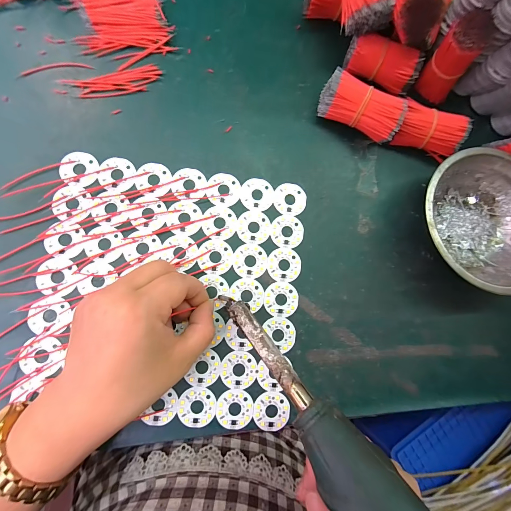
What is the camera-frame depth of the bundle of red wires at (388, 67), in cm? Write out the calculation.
Edges: (348, 48), (418, 76)
Actual span across the line of sight ≈ 7.3 cm
Apparent span = √((418 − 348)² + (76 − 48)²) = 75 px
Focal length ≈ 270 px
Depth = focal length × actual span / apparent span = 270 × 7.3 / 75 = 26.3 cm
